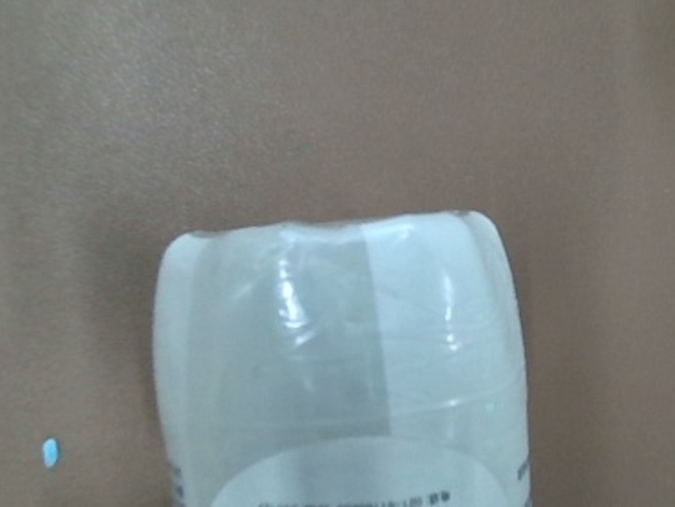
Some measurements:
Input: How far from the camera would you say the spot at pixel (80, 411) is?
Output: Approx. 17.8 cm
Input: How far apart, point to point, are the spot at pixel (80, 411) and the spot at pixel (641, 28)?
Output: Approx. 17.7 cm
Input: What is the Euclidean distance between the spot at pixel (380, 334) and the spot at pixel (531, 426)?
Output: Approx. 8.9 cm
